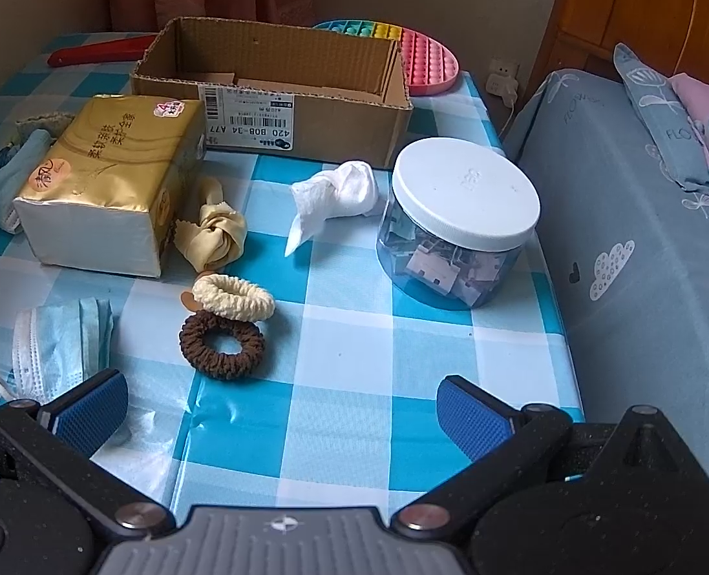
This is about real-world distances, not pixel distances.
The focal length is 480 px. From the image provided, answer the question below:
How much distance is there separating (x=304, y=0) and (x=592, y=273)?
88.5cm

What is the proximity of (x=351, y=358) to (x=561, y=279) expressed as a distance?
733mm

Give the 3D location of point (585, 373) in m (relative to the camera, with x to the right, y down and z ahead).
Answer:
(0.399, 0.148, 0.753)

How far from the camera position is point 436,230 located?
0.271 metres

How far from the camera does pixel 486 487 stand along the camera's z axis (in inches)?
2.63

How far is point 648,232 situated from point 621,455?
2.364 ft

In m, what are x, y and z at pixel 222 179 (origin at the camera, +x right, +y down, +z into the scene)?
(-0.102, -0.084, 0.359)

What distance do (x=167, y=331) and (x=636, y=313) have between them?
0.669m

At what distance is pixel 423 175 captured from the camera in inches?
11.38

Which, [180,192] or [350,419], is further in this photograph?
[180,192]

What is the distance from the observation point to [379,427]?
0.255 meters

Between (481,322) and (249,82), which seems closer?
(481,322)

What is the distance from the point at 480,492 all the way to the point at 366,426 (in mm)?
194

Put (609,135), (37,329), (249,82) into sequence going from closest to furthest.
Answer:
(37,329)
(249,82)
(609,135)

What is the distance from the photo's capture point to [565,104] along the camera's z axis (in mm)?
934

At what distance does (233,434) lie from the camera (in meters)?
0.236

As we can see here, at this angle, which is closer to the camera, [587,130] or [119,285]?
[119,285]

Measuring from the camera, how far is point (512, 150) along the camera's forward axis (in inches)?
45.71

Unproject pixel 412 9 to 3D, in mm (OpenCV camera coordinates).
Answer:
(173, -711, 1094)

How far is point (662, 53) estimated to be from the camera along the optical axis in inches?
36.65

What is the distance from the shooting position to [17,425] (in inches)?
2.69

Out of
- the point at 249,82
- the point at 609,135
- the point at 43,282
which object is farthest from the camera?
the point at 609,135

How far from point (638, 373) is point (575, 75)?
0.703 m
